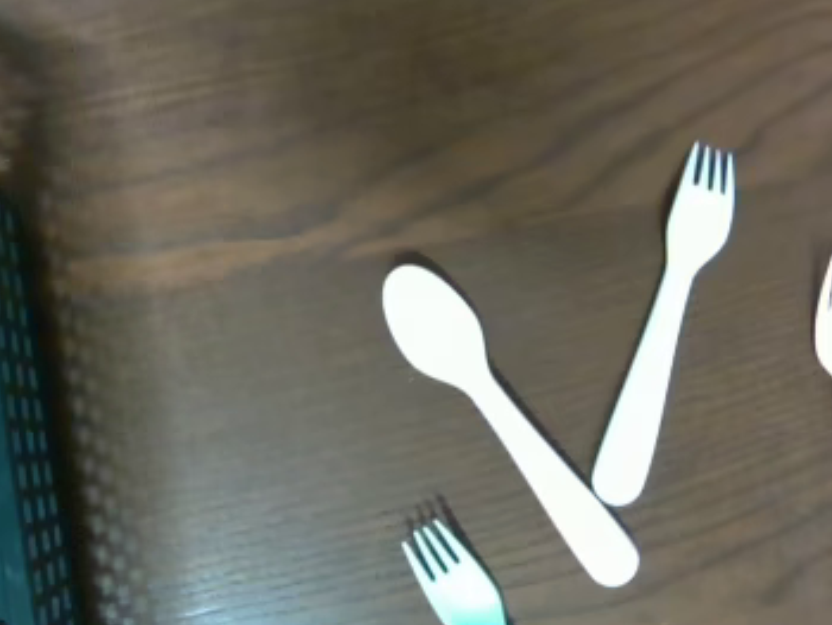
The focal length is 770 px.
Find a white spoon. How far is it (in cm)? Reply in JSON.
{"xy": [431, 319], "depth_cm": 31.7}
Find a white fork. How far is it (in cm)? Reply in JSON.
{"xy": [700, 217], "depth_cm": 32.4}
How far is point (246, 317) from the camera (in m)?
0.322
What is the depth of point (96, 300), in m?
0.320
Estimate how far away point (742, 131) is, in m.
0.334
